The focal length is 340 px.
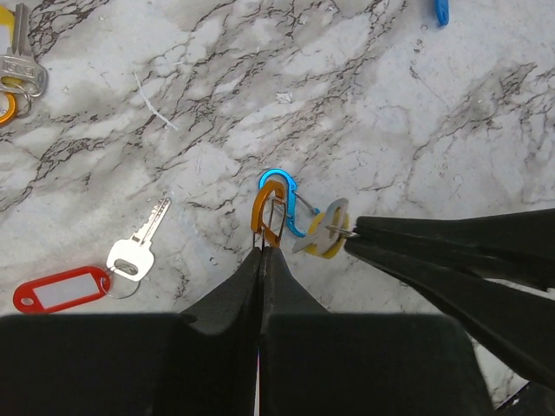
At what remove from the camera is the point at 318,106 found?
0.749ft

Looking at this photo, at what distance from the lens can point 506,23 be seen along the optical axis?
0.26 metres

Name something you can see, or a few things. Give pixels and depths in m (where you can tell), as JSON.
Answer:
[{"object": "worktop", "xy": [408, 113], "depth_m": 0.242}, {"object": "silver key", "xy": [332, 218], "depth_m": 0.144}, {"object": "blue carabiner", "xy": [277, 174]}, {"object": "red tag", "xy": [61, 290], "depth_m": 0.187}, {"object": "orange carabiner", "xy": [257, 211]}]

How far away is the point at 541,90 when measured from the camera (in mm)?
268

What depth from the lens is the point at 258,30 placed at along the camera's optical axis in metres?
0.22

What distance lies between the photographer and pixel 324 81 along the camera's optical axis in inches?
9.04

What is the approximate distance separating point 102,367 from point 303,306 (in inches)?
2.21

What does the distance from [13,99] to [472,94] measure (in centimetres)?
30.2

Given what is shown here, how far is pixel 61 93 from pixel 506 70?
0.31 m

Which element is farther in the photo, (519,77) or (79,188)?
(519,77)

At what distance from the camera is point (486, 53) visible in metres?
0.26

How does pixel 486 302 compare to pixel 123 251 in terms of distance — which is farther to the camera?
pixel 123 251

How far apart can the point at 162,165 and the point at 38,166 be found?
2.67 inches

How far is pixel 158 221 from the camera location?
205mm

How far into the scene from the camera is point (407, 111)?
0.24m

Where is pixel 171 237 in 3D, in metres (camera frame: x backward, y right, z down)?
(-0.206, -0.066, 0.015)

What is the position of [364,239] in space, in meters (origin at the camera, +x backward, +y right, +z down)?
(-0.124, 0.031, 0.010)

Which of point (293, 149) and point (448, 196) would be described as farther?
point (448, 196)
